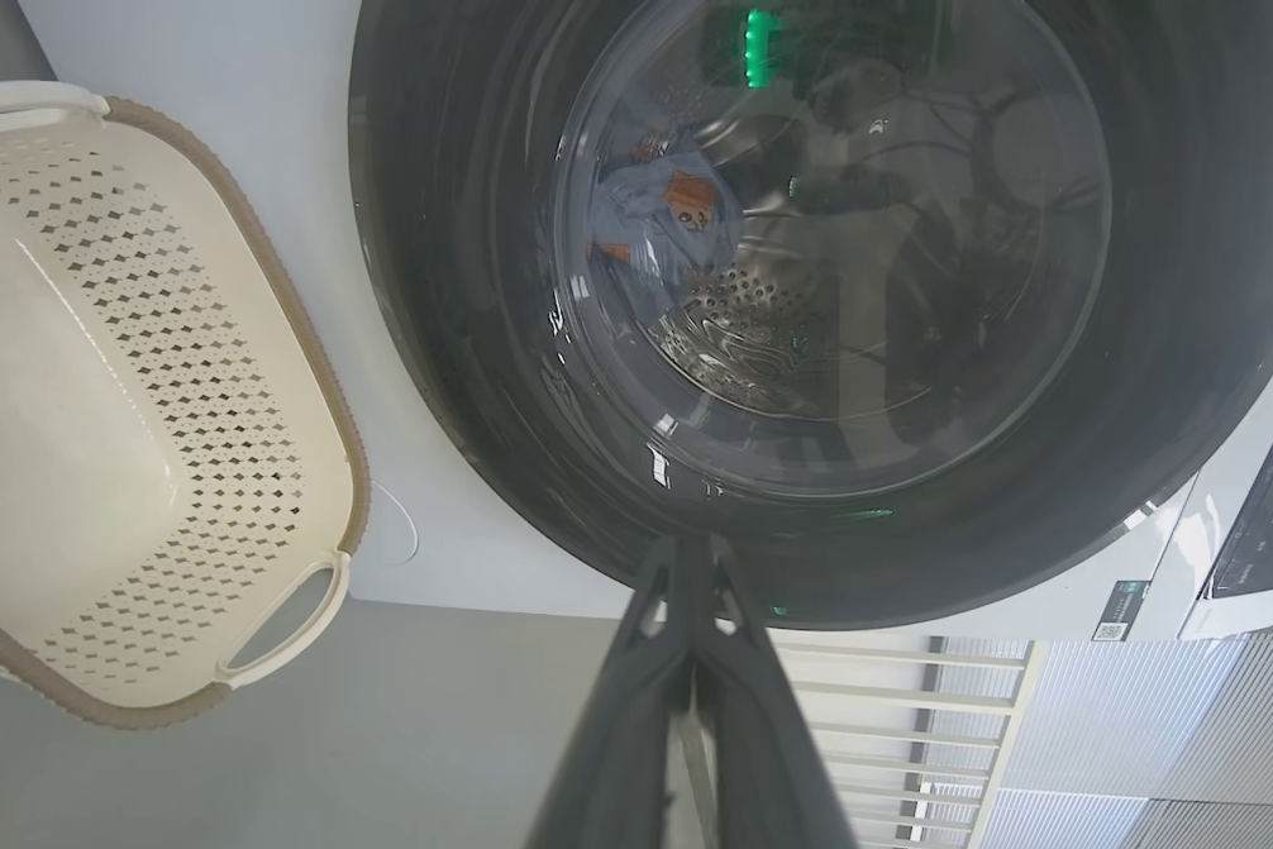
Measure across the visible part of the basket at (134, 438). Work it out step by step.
Real size ≈ 29.3 cm
Edges: (134, 105), (134, 726)
Size in pixels = 726 - 105 = 621 px
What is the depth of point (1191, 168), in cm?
24.9
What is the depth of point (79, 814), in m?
0.34
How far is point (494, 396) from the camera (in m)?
0.35
